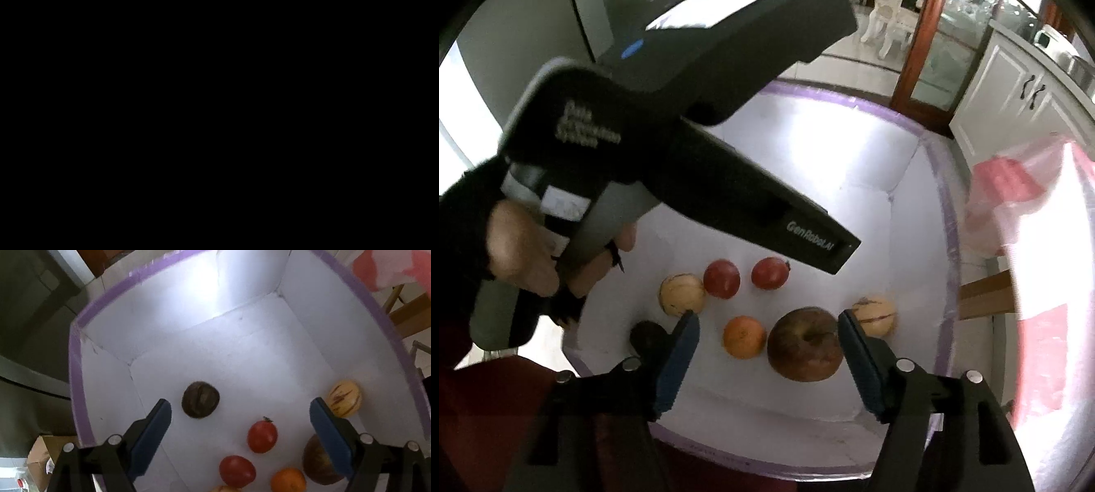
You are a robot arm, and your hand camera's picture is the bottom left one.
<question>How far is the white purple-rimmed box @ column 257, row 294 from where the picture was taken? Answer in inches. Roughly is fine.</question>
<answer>10 in</answer>
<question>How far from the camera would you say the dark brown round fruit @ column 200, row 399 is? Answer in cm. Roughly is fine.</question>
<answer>18 cm</answer>
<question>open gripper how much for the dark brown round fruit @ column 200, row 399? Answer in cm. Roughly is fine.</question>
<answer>4 cm</answer>
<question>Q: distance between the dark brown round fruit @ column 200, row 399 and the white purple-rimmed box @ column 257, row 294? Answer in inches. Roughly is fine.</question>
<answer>6 in</answer>
